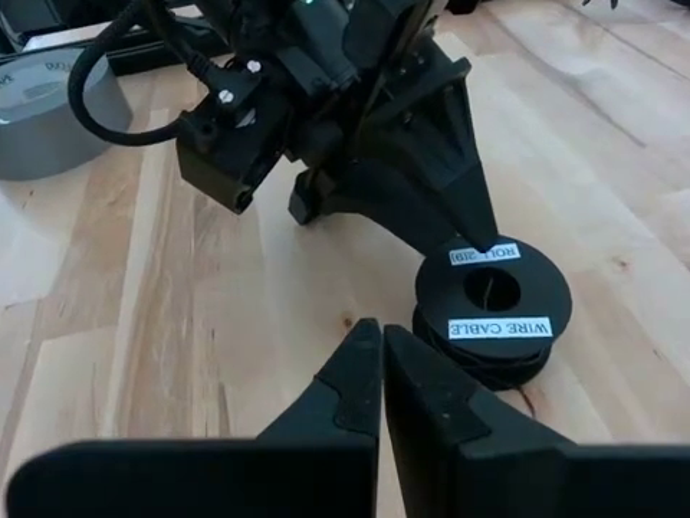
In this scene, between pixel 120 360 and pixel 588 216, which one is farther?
pixel 588 216

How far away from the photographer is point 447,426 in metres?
0.063

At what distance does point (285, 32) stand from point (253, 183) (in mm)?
66

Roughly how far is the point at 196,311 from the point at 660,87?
0.383 metres

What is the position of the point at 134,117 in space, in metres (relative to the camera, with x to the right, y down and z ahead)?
(-0.194, -0.130, 0.424)

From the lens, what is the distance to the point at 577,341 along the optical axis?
8.82 inches

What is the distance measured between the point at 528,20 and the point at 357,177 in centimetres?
35.2

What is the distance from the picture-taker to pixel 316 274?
27.1 centimetres

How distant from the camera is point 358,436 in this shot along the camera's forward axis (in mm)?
58

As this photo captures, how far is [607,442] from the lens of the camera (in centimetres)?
19.2

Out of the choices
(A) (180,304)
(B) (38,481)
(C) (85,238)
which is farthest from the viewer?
(C) (85,238)

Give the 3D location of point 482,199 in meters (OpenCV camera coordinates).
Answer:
(0.060, -0.026, 0.205)

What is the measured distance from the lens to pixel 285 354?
9.32 inches

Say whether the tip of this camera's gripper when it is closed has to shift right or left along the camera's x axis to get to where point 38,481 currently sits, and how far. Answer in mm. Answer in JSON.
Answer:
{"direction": "left", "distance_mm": 32}

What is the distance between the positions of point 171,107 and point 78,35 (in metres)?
0.271

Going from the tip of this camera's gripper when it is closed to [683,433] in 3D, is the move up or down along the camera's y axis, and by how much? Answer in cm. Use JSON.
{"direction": "down", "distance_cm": 5.3}

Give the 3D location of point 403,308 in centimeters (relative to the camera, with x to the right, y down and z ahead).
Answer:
(3.1, 2.6, 24.8)

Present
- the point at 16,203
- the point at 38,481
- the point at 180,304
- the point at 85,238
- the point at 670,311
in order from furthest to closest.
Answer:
1. the point at 16,203
2. the point at 85,238
3. the point at 180,304
4. the point at 670,311
5. the point at 38,481

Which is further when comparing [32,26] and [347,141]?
[32,26]

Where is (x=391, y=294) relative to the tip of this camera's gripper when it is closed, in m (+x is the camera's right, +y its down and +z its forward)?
(0.017, 0.000, 0.146)

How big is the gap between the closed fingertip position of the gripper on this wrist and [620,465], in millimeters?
75

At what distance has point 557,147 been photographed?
328mm

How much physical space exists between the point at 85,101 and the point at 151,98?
0.295 feet

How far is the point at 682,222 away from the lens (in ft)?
0.881

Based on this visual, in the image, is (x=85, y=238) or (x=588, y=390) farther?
(x=85, y=238)

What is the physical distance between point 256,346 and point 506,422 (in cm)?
19.3

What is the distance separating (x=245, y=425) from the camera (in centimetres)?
21.3
